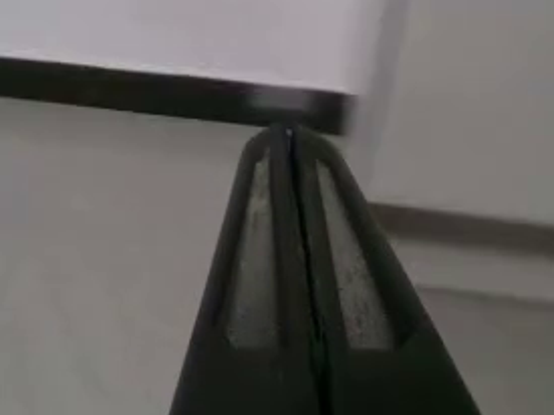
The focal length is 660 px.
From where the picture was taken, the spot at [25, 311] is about 657 millimetres away.
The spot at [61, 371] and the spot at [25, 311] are 83 millimetres apart.
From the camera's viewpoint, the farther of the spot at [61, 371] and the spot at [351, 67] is the spot at [351, 67].
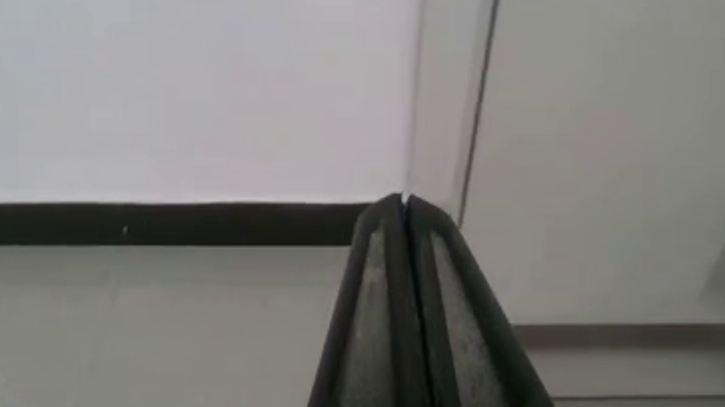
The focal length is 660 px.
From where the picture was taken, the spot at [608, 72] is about 421 millimetres away.
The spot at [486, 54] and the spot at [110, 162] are 482 millimetres apart.
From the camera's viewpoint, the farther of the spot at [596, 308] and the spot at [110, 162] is the spot at [110, 162].
